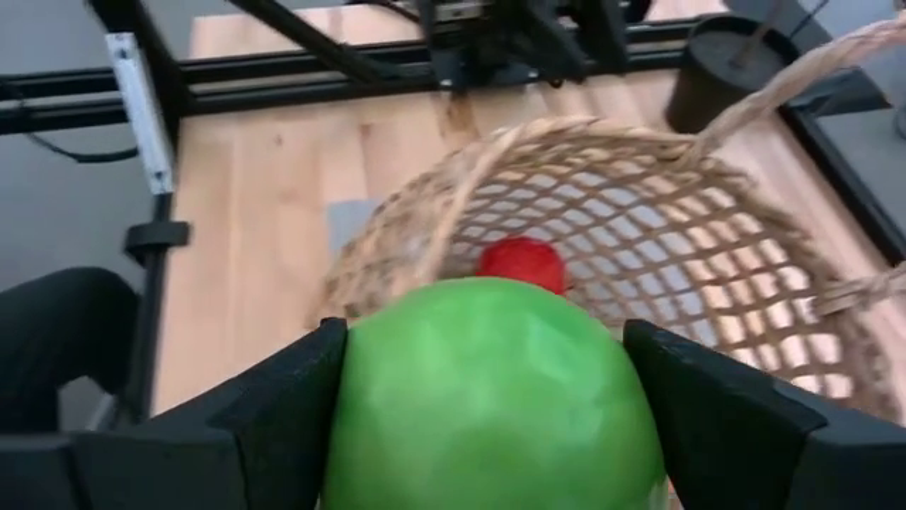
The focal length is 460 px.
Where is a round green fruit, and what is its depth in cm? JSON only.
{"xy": [487, 404], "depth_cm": 7.5}
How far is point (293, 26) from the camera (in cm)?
46.1
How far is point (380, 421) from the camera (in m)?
0.078
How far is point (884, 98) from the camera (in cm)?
191.3
